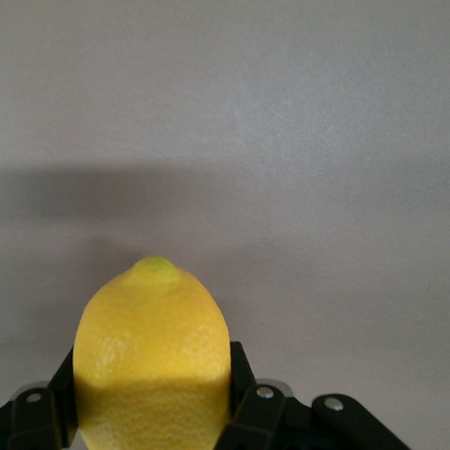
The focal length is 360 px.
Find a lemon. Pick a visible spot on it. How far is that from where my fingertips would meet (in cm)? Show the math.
Where the fingertips would meet: at (157, 358), depth ≈ 16.4 cm
Lemon: at (153, 360), depth ≈ 11.3 cm
Forward = object depth − fingertip depth = 11.3 − 16.4 = -5.1 cm
Right of the fingertips ≈ 0.2 cm
Down from the fingertips ≈ -1.8 cm
Distance = √(forward² + right² + down²) = √((-5.1)² + 0.2² + (-1.8)²) = 5.4 cm
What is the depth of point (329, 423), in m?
0.098
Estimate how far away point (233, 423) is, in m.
0.093
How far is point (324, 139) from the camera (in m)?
0.187
